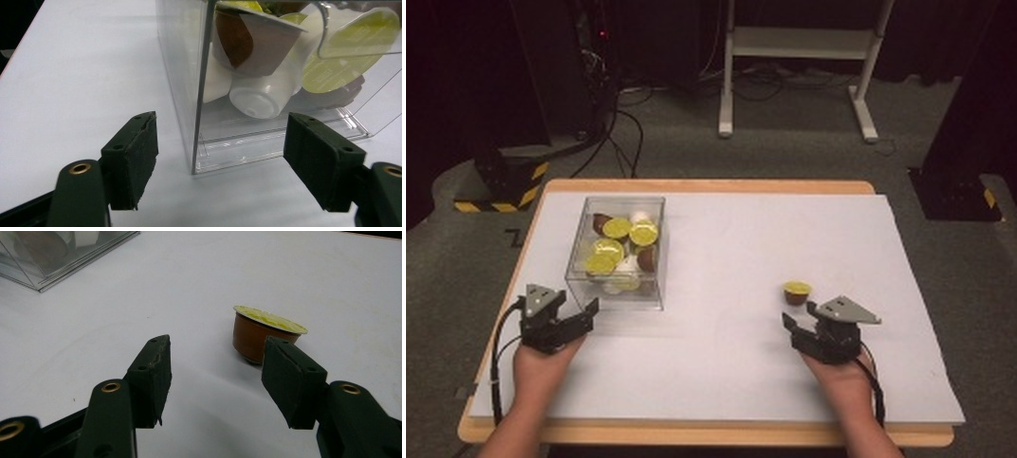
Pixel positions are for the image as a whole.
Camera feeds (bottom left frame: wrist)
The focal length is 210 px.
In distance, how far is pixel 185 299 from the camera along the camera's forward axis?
220 millimetres

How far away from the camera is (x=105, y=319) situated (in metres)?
0.204

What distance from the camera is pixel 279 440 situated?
127 millimetres

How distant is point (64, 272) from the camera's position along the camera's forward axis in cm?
25.5

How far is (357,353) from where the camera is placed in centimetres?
16.6

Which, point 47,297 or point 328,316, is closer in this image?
point 328,316

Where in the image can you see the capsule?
[263, 332]

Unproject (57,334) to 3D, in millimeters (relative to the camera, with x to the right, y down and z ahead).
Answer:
(-135, -9, 193)

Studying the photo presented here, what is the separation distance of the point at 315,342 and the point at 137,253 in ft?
0.830

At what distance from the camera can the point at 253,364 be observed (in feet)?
0.536

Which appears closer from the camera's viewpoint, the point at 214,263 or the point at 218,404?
the point at 218,404

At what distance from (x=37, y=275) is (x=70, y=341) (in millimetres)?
110

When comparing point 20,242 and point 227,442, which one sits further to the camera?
point 20,242

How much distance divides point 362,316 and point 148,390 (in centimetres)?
21.4

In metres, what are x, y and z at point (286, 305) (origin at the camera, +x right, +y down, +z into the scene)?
(0.087, -0.040, 0.207)

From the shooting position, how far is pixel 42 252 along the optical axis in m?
0.227

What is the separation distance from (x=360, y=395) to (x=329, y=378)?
10.3 centimetres

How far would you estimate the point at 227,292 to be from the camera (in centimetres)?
22.5
